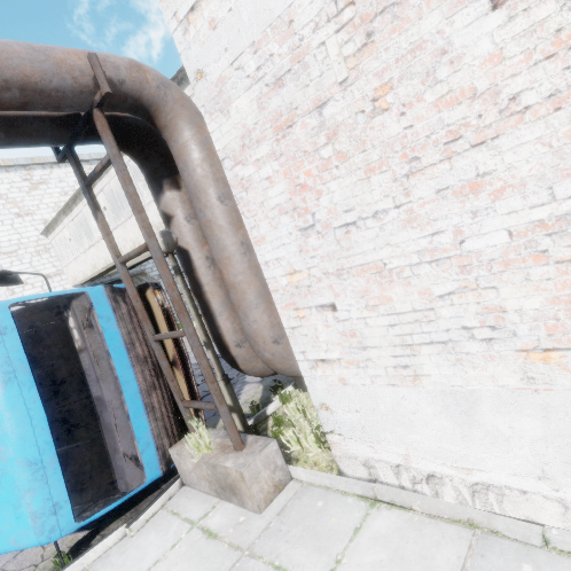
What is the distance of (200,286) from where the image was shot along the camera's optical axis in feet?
17.8

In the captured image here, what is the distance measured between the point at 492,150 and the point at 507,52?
0.51 meters

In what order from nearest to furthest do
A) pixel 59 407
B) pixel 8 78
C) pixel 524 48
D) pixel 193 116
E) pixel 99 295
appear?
pixel 524 48 → pixel 8 78 → pixel 193 116 → pixel 99 295 → pixel 59 407

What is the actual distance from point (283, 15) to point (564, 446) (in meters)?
3.78

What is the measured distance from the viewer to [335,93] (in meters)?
2.77

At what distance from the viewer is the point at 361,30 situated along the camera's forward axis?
2508 millimetres

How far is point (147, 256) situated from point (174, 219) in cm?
1461

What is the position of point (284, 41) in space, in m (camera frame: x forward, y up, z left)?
(2.91, 1.89, -0.01)

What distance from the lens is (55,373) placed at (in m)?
5.67

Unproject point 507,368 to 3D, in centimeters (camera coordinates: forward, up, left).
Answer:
(257, -61, -162)

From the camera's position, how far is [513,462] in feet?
9.07

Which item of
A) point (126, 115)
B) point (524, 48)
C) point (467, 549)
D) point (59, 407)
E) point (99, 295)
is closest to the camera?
point (524, 48)

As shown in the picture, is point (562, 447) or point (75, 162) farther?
point (75, 162)

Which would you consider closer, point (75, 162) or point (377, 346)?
point (377, 346)

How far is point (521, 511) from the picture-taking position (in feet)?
9.35

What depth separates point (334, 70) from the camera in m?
2.72

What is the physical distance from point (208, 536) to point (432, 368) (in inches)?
126

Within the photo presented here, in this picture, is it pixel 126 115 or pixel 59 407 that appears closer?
pixel 126 115

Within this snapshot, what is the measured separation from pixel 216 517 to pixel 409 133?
15.0ft

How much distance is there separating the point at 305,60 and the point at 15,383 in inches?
179

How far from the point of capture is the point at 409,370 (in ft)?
10.2

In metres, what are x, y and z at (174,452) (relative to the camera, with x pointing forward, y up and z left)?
(5.15, -2.34, 1.53)

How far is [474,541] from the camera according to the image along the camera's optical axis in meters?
2.84
